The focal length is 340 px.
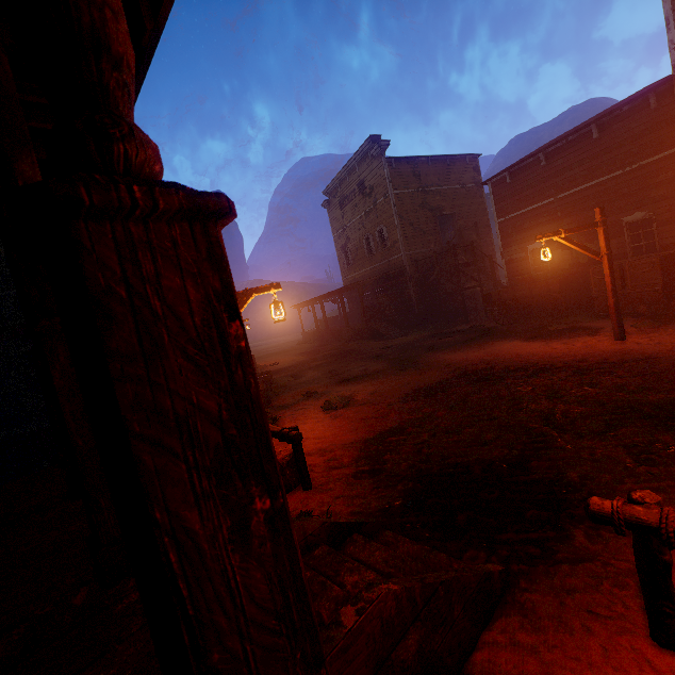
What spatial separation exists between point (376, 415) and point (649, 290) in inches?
410

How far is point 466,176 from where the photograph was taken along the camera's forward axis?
24502 millimetres

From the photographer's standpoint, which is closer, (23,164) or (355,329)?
(23,164)

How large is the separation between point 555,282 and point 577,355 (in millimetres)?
6761

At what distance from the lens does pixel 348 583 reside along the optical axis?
7.76ft

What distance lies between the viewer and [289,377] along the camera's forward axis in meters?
14.0

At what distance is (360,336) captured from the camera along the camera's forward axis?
22099mm

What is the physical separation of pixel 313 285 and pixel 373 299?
151 feet

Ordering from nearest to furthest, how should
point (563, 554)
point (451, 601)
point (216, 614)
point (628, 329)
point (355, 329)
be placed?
point (216, 614), point (451, 601), point (563, 554), point (628, 329), point (355, 329)

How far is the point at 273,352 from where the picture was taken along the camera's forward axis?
29105 millimetres

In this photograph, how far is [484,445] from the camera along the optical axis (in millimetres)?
4887

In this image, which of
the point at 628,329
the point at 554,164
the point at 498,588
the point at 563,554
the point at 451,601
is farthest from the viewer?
the point at 554,164

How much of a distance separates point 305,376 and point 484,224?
1932cm

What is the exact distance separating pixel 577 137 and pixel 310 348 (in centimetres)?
1861

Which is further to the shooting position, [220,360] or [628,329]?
[628,329]

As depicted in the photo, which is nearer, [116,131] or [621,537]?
[116,131]

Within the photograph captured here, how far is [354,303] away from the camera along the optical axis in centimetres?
3068

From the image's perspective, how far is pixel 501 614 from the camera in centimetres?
241

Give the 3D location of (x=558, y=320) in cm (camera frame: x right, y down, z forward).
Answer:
(854, -64, 1322)

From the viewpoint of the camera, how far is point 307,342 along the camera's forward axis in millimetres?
30178

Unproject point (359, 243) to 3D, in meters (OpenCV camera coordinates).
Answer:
(1.73, -7.53, 27.24)

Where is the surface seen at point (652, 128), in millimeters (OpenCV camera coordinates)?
(10650, -7086, 11577)

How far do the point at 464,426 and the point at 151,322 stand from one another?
5.81 metres
